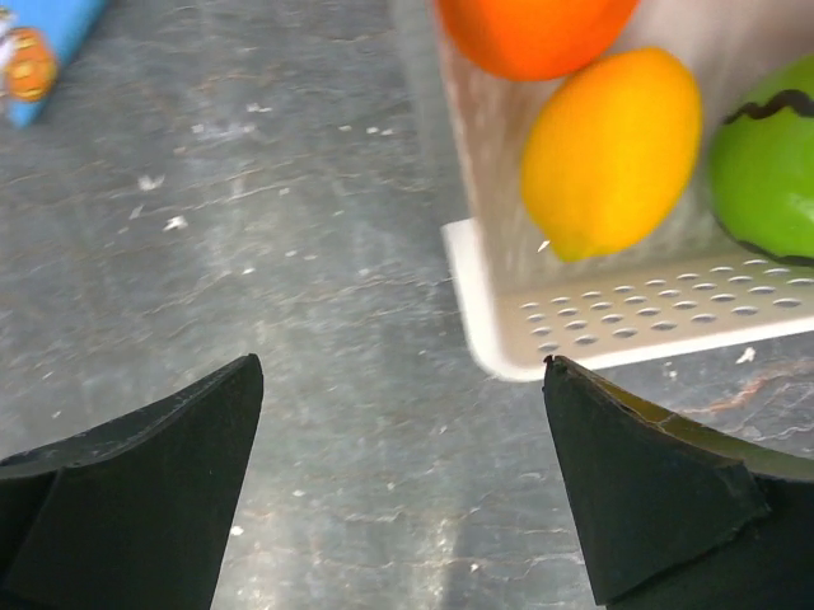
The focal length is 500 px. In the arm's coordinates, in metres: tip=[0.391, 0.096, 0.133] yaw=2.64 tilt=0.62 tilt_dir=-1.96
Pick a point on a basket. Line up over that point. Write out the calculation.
Basket: at (682, 292)
Spot straight below the gripper: (420, 277)
Error right in the picture ≈ 0.115 m
Error up in the picture ≈ 0.004 m
Picture right, in the arm's axes = (cos(yaw), sin(yaw)) = (cos(2.64), sin(2.64)) = (-0.877, 0.481)
Picture up, in the arm's axes = (-sin(yaw), cos(yaw)) = (-0.481, -0.877)
Move = error right × picture right + error up × picture up = 0.115 × (-0.877, 0.481) + 0.004 × (-0.481, -0.877) = (-0.103, 0.052) m
Goal = tip + move = (0.391, 0.096) + (-0.103, 0.052) = (0.288, 0.148) m
Length of the move = √((-0.103)² + 0.052²) = 0.115 m
Already lined up (within 0.02 m)? 0.115 ≥ 0.02, so no
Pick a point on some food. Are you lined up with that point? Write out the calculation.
Food: at (612, 146)
Spot straight below the gripper: (420, 277)
Error right in the picture ≈ 0.072 m
Error up in the picture ≈ 0.064 m
Picture right, in the arm's axes = (cos(yaw), sin(yaw)) = (cos(2.64), sin(2.64)) = (-0.877, 0.481)
Picture up, in the arm's axes = (-sin(yaw), cos(yaw)) = (-0.481, -0.877)
Move = error right × picture right + error up × picture up = 0.072 × (-0.877, 0.481) + 0.064 × (-0.481, -0.877) = (-0.094, -0.021) m
Goal = tip + move = (0.391, 0.096) + (-0.094, -0.021) = (0.297, 0.075) m
Length of the move = √((-0.094)² + (-0.021)²) = 0.096 m
Lined up (within 0.02 m)? 0.096 ≥ 0.02, so no
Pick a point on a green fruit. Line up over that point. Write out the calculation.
Green fruit: at (761, 153)
Spot straight below the gripper: (420, 277)
Error right in the picture ≈ 0.126 m
Error up in the picture ≈ 0.061 m
Picture right, in the arm's axes = (cos(yaw), sin(yaw)) = (cos(2.64), sin(2.64)) = (-0.877, 0.481)
Picture up, in the arm's axes = (-sin(yaw), cos(yaw)) = (-0.481, -0.877)
Move = error right × picture right + error up × picture up = 0.126 × (-0.877, 0.481) + 0.061 × (-0.481, -0.877) = (-0.140, 0.007) m
Goal = tip + move = (0.391, 0.096) + (-0.140, 0.007) = (0.251, 0.103) m
Length of the move = √((-0.140)² + 0.007²) = 0.140 m
Already lined up (within 0.02 m)? 0.140 ≥ 0.02, so no
